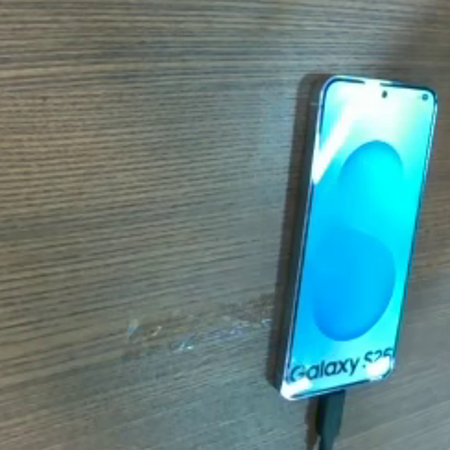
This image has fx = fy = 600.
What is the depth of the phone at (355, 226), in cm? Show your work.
Physical span ≈ 14.5 cm
Opposite edges: (330, 390), (378, 80)
Span in pixels = √((378 − 330)² + (390 − 80)²) = 314 px
Depth = focal length × physical span / span in pixels = 600 × 14.5 / 314 = 27.7 cm
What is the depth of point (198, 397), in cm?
25.4
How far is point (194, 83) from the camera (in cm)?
22.4
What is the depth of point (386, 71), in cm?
27.2
